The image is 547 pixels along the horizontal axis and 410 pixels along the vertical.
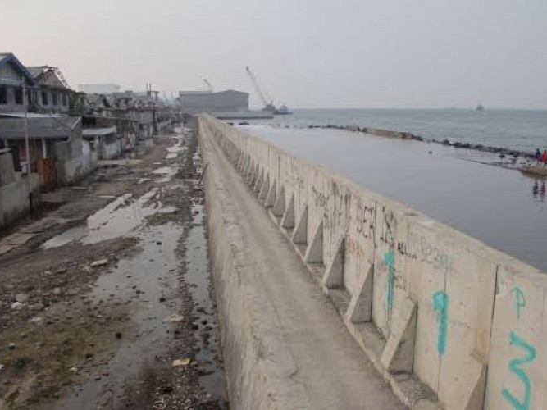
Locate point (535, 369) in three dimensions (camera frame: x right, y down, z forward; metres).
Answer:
(2.20, 1.38, 4.48)

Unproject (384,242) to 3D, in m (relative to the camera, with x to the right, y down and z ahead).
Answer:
(1.65, 0.56, 8.00)

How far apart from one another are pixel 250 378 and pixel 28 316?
8339mm

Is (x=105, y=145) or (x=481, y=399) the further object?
(x=105, y=145)

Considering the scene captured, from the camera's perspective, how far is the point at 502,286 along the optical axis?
4897mm

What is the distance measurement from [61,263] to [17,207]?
8729 millimetres

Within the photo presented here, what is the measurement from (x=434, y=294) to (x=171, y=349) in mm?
7575

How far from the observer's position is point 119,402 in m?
10.0

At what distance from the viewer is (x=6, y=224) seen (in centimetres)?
2426

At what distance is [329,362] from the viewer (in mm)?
7785

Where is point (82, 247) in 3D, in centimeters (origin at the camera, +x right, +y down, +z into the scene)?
(-752, 166, 2122)

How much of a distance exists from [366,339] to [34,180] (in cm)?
2515

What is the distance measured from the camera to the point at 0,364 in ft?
37.1

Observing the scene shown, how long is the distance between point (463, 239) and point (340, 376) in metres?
2.70

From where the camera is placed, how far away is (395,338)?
23.0 feet

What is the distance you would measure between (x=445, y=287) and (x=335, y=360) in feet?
8.22

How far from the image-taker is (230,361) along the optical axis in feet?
34.5

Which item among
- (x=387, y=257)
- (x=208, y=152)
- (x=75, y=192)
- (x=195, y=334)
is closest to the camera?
(x=387, y=257)

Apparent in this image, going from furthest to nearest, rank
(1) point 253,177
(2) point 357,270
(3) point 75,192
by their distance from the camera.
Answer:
(3) point 75,192
(1) point 253,177
(2) point 357,270

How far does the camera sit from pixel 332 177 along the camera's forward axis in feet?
36.7

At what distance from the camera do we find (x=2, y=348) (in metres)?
12.1

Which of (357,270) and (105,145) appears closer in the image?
(357,270)

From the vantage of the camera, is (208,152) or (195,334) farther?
(208,152)
